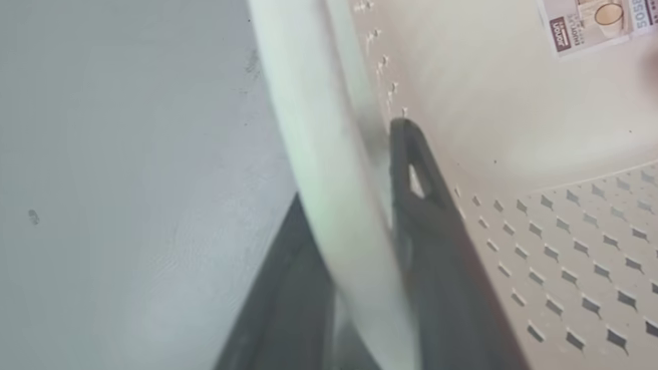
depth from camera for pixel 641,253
Roughly 21.5 cm
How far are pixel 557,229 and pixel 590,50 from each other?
Roughly 10.4 cm
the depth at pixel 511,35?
Roughly 26.2 cm
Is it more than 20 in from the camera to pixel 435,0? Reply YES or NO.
NO
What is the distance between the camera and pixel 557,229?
Roughly 24.3 cm
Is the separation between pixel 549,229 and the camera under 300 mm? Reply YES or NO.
YES
